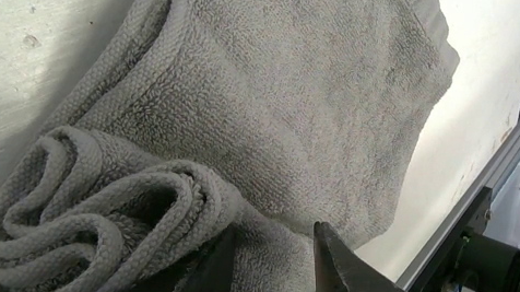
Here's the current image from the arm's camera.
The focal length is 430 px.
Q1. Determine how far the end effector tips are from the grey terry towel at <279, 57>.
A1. 6 cm.

